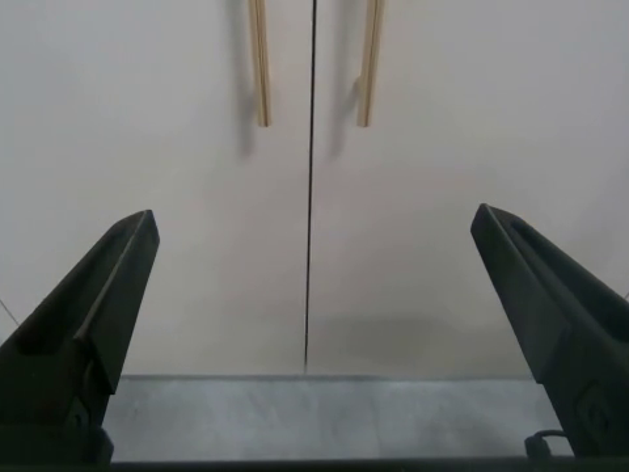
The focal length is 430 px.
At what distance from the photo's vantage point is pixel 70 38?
28.8cm

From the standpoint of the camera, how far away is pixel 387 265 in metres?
0.478

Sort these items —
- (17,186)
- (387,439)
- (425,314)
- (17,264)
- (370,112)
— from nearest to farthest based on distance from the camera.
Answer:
(370,112) → (17,186) → (17,264) → (425,314) → (387,439)

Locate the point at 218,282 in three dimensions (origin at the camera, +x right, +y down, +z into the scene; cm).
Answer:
(-11.2, 5.3, 48.3)

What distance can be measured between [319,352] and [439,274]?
0.694ft

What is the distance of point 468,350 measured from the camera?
0.616 m

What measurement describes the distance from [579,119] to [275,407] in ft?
1.952

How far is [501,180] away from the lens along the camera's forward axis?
0.402 metres

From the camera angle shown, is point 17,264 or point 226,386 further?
point 226,386

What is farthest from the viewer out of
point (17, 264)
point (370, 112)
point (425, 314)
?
point (425, 314)

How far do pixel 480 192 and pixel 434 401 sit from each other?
0.467 meters

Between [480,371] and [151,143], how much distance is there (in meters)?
0.571

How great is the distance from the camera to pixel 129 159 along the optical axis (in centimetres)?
36.1

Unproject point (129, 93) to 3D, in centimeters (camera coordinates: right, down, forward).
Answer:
(-14.4, -11.0, 31.9)

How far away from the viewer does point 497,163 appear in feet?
1.274

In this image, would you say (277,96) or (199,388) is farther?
(199,388)

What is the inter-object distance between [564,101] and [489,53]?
0.273 ft

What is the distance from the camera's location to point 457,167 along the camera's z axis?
388mm

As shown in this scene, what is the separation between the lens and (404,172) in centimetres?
38.9

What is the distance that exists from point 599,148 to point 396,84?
199 millimetres

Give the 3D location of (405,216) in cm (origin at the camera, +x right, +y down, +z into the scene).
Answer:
(8.9, -1.9, 42.8)

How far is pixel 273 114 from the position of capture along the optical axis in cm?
34.0

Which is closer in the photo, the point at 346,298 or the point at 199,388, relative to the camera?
the point at 346,298
